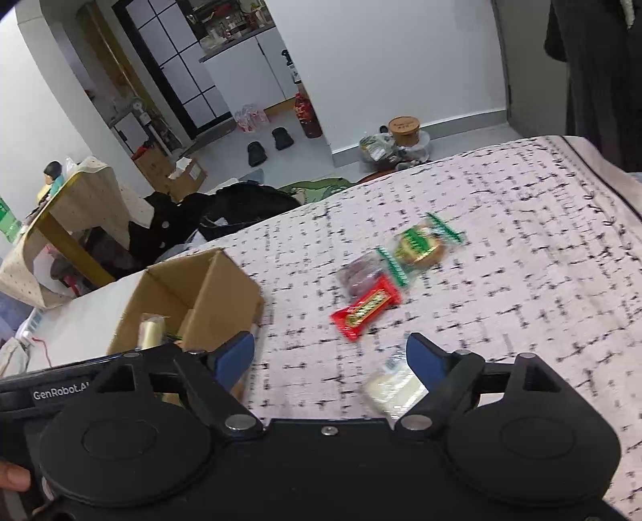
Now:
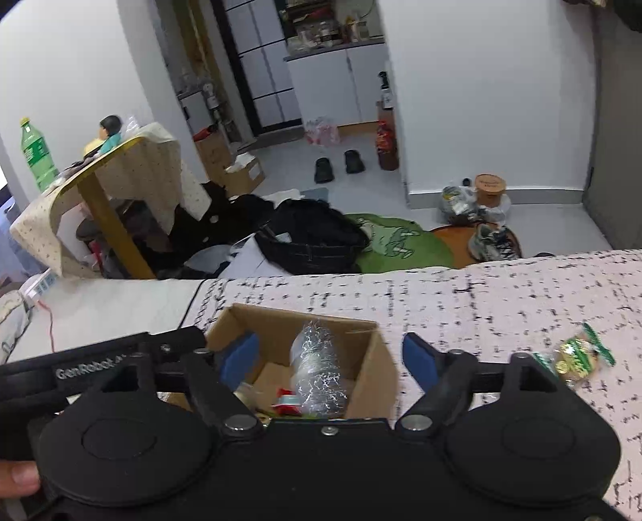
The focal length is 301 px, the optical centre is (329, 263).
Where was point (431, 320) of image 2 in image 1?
[297, 245]
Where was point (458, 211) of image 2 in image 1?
[376, 157]
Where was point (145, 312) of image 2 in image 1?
[110, 307]
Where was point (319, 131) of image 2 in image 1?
[247, 118]
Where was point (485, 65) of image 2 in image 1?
[372, 18]
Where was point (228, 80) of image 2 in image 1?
[155, 93]
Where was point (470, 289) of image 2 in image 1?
[327, 213]
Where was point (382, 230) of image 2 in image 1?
[314, 193]
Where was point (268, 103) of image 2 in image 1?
[197, 105]
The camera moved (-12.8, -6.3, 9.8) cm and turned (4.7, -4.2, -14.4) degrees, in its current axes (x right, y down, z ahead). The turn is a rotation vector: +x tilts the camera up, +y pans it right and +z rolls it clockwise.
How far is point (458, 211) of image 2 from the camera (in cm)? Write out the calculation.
Match in image 1: (376, 157)
Lens distortion: too large to triangulate
Depth ≈ 108.1 cm
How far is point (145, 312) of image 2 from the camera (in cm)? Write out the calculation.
Match in image 1: (110, 307)
Lens distortion: too large to triangulate
Depth ≈ 45.3 cm
